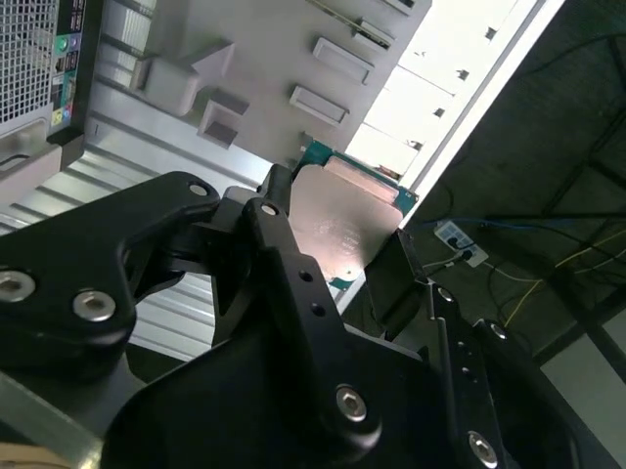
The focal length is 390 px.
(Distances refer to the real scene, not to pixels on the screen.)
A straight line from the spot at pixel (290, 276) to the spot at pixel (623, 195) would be 1595 millimeters long.
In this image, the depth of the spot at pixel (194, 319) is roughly 560 millimeters.
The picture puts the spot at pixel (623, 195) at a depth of 1278 millimeters.
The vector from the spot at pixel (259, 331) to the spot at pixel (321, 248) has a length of 75 millimeters.
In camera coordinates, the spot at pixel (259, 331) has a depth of 77 millimeters.
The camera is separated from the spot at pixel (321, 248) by 149 millimeters.
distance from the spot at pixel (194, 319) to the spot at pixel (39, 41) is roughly 381 millimeters
